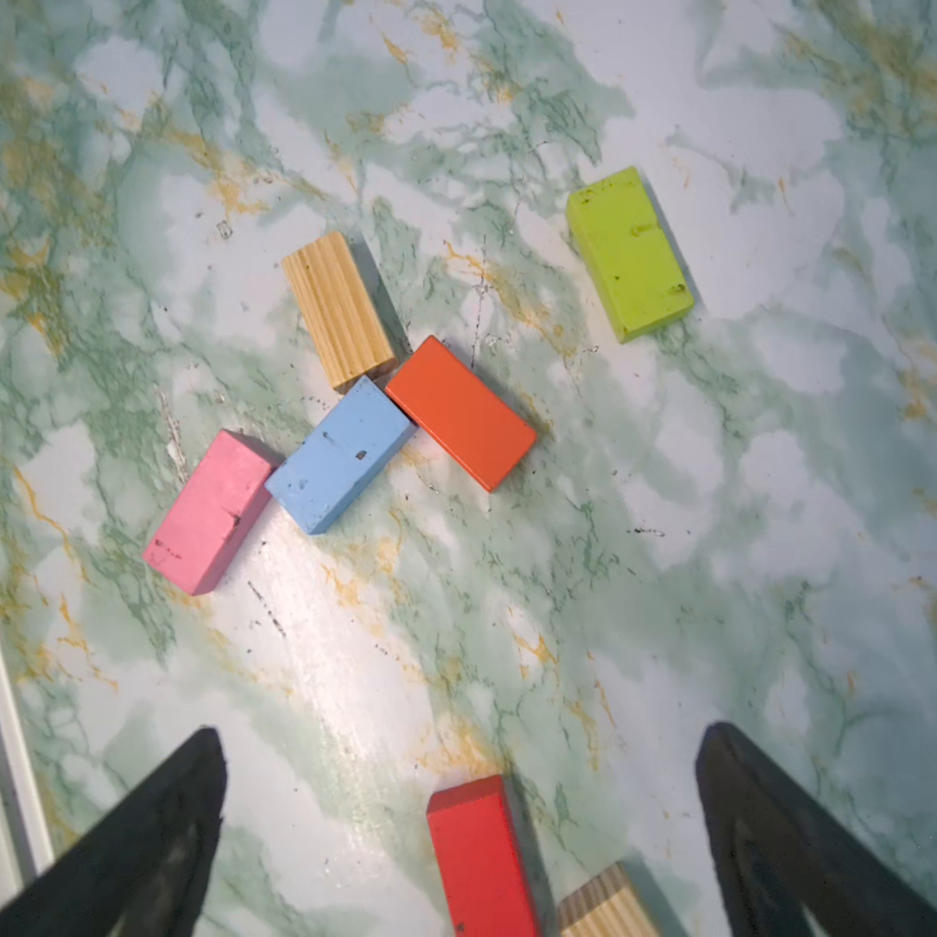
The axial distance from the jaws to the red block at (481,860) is 4.9 centimetres.
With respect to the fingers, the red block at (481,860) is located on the right.
